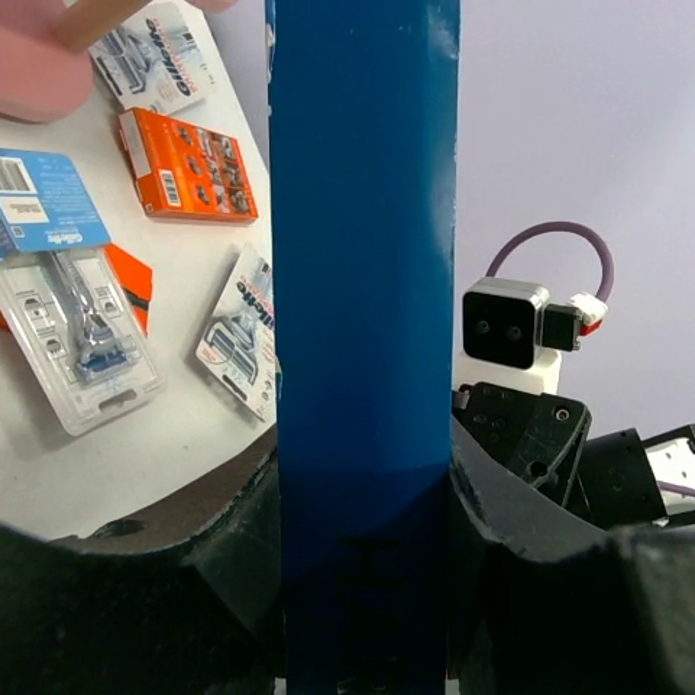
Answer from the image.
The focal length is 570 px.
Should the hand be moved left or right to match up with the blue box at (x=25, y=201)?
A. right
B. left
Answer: B.
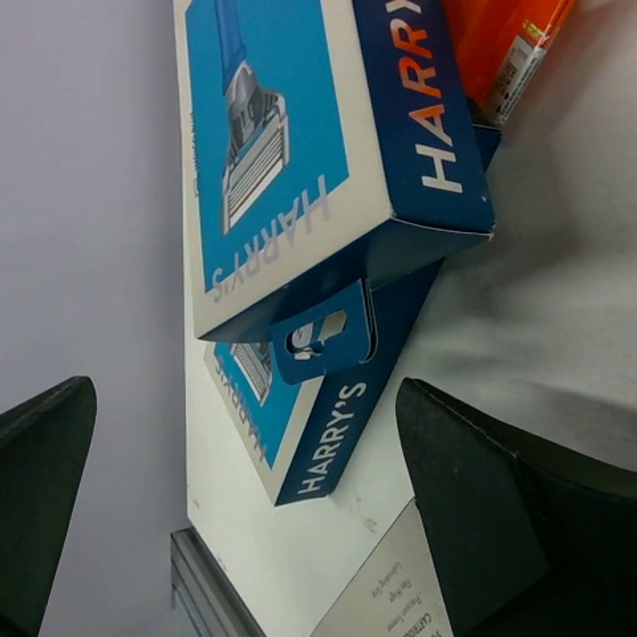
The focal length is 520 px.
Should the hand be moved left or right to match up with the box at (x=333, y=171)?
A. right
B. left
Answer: A.
